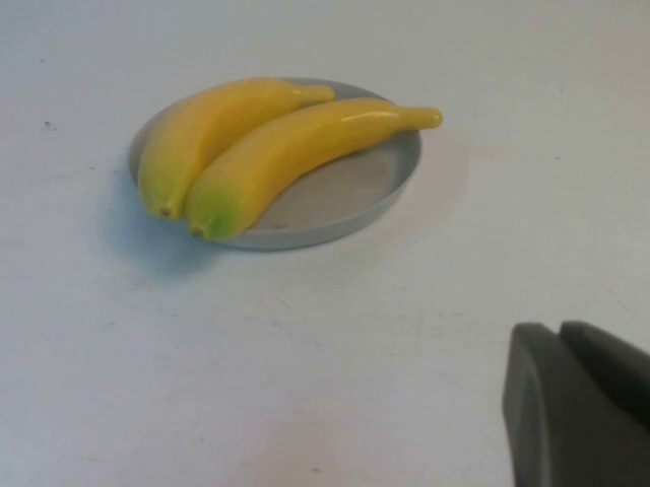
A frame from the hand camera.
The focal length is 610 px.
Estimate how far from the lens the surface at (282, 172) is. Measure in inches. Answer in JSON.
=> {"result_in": 13.7}
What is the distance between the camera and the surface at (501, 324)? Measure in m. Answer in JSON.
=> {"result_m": 0.303}
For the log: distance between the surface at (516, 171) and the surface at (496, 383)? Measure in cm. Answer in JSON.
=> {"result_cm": 17.5}
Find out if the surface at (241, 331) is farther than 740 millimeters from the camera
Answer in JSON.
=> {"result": false}
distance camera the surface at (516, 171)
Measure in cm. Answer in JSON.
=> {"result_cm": 40.3}
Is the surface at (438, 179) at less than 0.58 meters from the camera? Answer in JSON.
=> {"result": true}
